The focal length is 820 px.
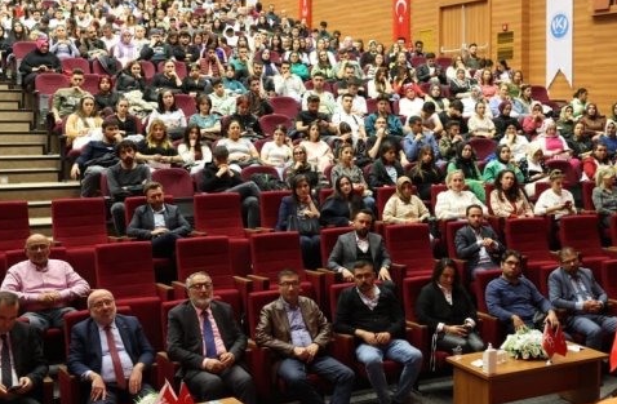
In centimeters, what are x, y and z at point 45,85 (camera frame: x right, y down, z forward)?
(-247, -110, 805)

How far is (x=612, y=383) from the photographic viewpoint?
4.75 meters

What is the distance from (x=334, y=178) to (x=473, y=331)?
1.99 meters

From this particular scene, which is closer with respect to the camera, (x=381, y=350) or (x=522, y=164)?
(x=381, y=350)

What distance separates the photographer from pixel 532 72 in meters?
11.6

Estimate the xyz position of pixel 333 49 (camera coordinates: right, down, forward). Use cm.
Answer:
(39, -228, 1238)

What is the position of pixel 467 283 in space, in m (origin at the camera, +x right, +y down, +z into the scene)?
(1.09, 0.56, 5.57)

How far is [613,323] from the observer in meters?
4.96

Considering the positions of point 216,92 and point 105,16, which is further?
point 105,16

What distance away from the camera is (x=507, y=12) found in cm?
1180

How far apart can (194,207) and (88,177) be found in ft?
2.67

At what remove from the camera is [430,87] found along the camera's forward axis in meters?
9.78

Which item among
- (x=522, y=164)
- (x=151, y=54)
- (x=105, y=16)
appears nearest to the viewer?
(x=522, y=164)

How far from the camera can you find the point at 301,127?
25.1ft

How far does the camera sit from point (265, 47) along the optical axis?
37.7 ft

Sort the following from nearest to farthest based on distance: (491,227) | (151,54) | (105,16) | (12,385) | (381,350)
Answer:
(12,385) → (381,350) → (491,227) → (151,54) → (105,16)

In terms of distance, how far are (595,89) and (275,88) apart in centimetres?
435

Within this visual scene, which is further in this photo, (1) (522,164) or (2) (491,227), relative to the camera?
(1) (522,164)

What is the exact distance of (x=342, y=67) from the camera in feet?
34.9

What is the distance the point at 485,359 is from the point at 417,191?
2885mm

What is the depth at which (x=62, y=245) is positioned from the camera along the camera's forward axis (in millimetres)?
5462

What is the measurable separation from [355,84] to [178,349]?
6306mm

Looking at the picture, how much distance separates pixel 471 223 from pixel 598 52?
5.95 metres
